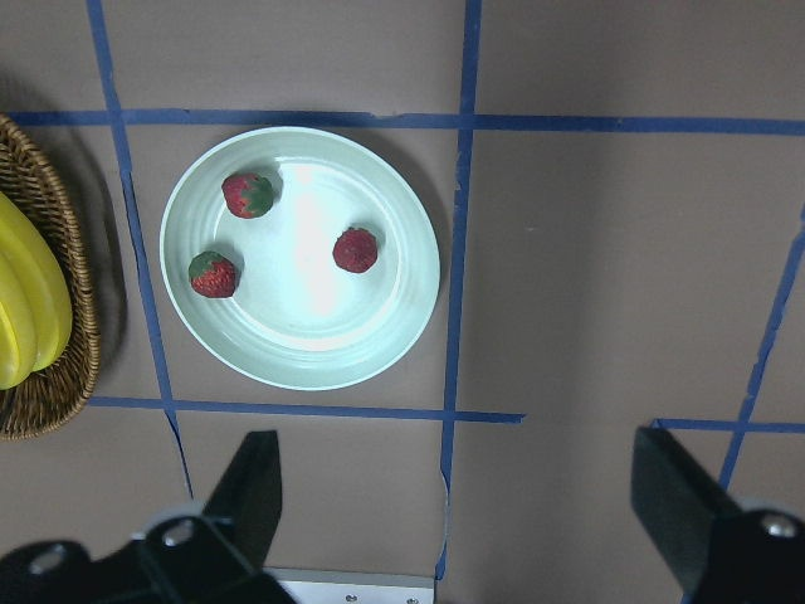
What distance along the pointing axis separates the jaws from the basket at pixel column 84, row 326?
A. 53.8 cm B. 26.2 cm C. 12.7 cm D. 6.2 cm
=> B.
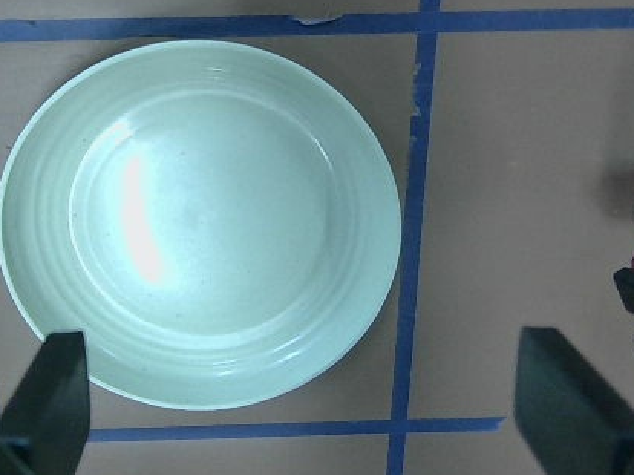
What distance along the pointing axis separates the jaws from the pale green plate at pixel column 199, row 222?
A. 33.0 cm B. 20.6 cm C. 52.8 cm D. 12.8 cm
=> B.
